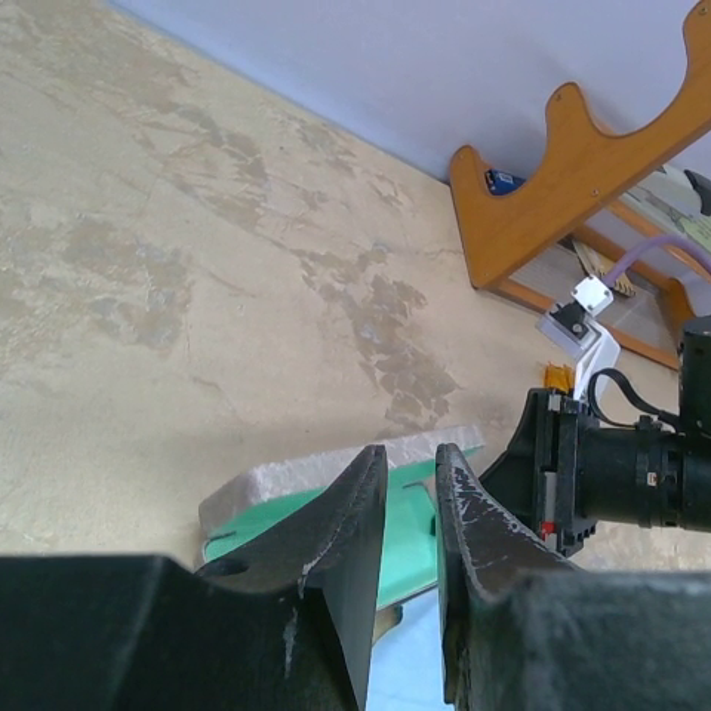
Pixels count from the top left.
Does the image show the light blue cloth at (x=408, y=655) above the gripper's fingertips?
no

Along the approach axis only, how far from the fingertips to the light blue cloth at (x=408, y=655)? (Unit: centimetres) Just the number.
2.1

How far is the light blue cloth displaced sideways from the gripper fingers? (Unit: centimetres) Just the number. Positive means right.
-1.3

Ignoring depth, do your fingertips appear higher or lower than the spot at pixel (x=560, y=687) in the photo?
higher

